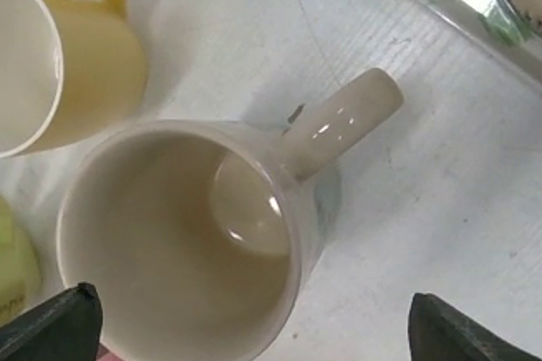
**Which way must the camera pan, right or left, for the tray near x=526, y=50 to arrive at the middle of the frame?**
right

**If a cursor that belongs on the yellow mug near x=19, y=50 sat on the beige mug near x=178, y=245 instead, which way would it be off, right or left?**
right

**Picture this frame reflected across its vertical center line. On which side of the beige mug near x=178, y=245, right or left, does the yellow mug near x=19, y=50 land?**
right

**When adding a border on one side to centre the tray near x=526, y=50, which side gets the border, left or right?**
right

